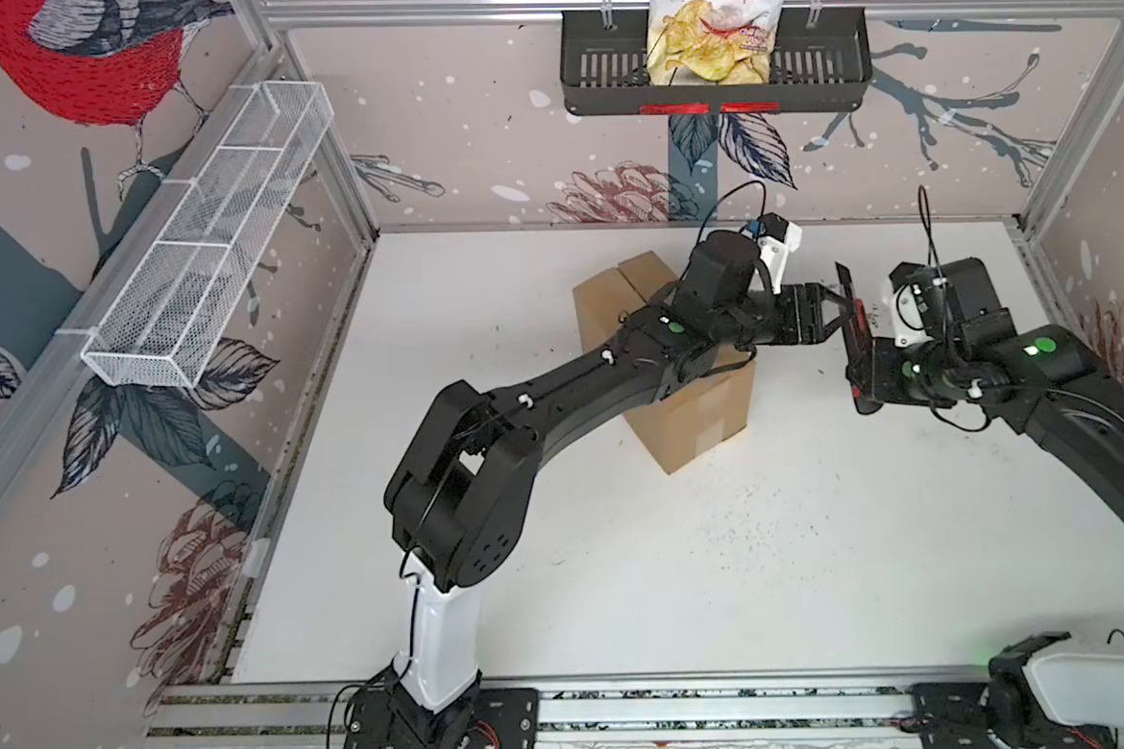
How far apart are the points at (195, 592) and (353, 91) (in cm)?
71.4
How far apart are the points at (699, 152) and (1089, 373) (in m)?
0.758
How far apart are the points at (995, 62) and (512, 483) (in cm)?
95.2
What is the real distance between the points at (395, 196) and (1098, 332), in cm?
118.7
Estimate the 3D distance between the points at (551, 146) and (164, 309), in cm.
61.2
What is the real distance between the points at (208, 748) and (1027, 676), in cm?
83.4
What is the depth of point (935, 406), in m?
0.680
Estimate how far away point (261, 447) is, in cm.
97.3
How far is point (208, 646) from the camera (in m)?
0.850
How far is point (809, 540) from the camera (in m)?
0.882
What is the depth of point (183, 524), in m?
0.817
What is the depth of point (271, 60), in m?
0.963
